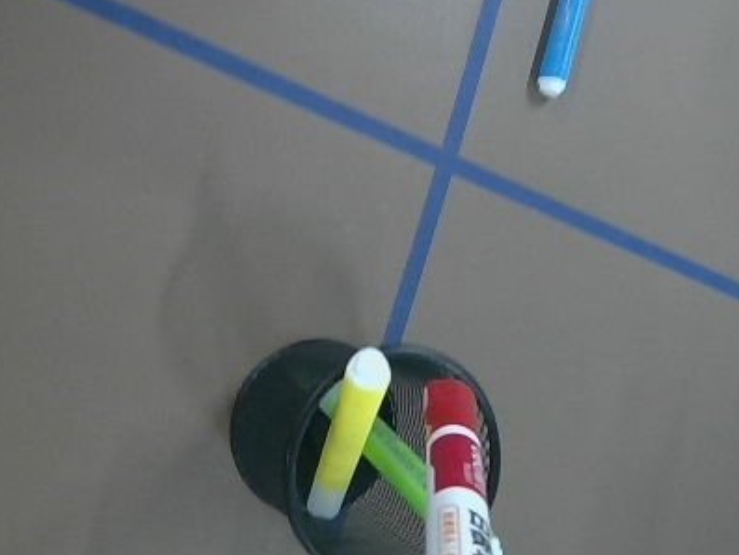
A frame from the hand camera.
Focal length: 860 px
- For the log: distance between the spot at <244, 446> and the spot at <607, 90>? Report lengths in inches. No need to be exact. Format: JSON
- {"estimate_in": 11}
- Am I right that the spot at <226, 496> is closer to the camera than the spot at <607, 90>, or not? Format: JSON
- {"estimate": true}
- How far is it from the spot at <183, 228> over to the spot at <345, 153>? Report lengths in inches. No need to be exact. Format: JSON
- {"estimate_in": 3}
